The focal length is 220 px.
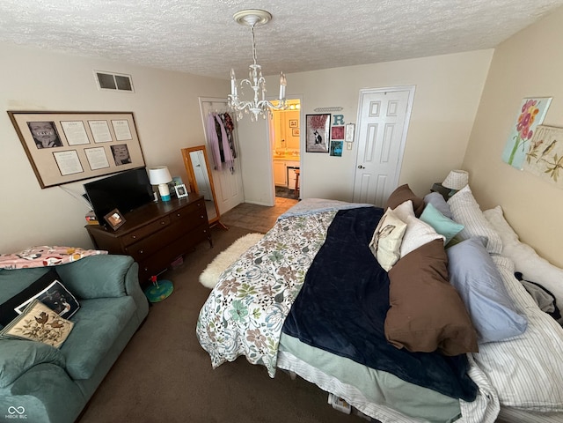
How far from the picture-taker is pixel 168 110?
291 centimetres

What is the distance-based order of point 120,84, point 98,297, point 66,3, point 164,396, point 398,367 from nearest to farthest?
point 398,367 < point 66,3 < point 164,396 < point 98,297 < point 120,84

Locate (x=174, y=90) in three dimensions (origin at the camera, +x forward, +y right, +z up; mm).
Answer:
(2945, -1453, 1645)

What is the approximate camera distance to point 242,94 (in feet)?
12.7

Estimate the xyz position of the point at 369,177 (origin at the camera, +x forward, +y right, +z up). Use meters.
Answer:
(3.54, 1.43, 0.55)

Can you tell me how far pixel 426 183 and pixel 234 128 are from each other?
3.41 m

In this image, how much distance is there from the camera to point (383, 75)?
9.77 feet

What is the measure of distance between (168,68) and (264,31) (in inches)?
66.6

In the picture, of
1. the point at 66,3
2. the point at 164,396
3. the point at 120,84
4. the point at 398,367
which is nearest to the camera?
the point at 398,367

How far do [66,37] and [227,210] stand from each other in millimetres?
3067

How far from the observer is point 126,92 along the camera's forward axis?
2453 millimetres

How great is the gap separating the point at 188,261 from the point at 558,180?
10.9ft

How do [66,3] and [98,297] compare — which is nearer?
[66,3]

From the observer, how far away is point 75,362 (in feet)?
4.29

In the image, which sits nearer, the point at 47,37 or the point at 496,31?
the point at 47,37

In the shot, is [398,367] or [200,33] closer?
[398,367]

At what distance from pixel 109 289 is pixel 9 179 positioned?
3.99 feet

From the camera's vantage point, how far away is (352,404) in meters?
1.23

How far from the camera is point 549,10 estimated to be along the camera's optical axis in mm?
1486

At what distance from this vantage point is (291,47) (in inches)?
84.0

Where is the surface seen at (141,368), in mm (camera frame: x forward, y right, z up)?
(1635, -1059, -1185)

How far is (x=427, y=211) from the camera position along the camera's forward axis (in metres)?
1.65

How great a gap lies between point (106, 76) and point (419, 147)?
3.93 m
